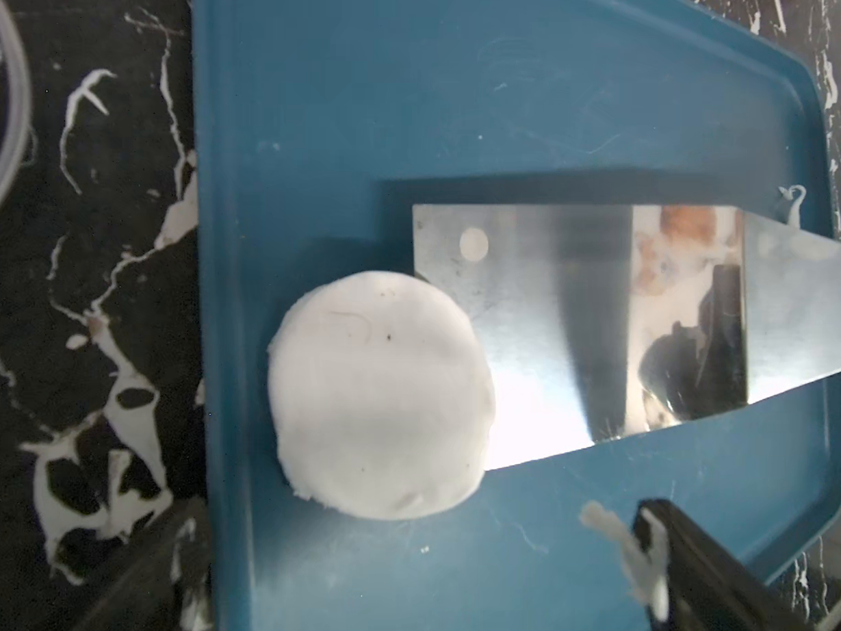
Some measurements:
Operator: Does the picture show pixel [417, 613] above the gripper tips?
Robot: No.
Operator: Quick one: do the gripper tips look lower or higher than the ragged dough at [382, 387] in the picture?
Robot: The gripper tips are lower in the picture.
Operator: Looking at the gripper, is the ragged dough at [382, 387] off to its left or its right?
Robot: It's left for the ragged dough at [382, 387].
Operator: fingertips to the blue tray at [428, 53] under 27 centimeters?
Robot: Yes.
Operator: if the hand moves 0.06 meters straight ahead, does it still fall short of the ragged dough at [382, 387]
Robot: No.
